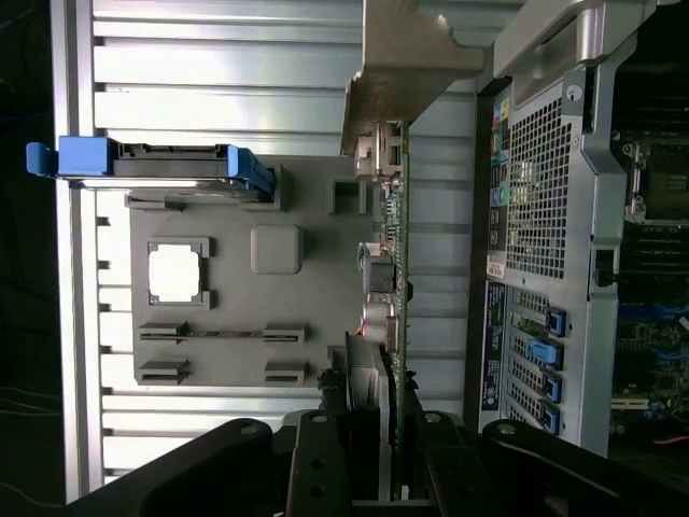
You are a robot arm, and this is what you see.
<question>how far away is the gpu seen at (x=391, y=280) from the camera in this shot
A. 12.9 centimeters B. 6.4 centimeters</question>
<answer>A</answer>
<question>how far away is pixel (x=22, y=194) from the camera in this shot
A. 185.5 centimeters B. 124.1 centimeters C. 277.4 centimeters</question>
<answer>B</answer>
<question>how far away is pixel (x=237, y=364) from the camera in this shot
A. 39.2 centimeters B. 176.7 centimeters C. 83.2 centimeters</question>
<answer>A</answer>
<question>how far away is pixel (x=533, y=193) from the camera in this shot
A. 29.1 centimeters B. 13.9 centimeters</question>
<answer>A</answer>
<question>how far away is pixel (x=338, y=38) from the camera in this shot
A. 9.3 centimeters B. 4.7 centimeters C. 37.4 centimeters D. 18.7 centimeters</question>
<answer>C</answer>
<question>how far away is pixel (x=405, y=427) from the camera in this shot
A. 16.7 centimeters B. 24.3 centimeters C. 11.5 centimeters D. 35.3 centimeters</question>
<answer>C</answer>
